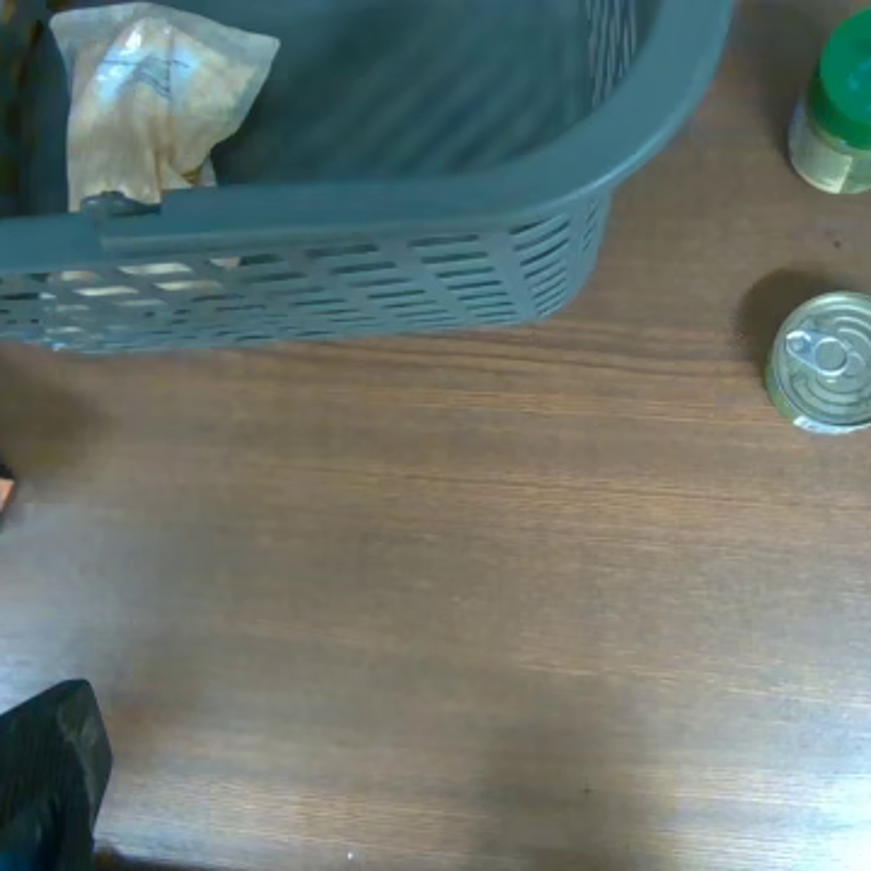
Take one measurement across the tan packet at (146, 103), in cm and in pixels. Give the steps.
Physical size ≈ 12.1 cm
Edges: (69, 111), (256, 93)
Size in the image = √((256 − 69)² + (111 − 93)²) = 188 px
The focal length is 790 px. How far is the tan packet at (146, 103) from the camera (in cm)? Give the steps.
Distance = focal length × physical size ÷ size in the image = 790 × 12.1 ÷ 188 = 50.8 cm
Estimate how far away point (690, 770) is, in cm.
44.3
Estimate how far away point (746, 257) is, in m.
0.474
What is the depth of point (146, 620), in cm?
49.6
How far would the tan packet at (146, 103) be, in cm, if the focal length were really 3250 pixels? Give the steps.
Distance = focal length × physical size ÷ size in the image = 3250 × 12.1 ÷ 188 = 209.2 cm
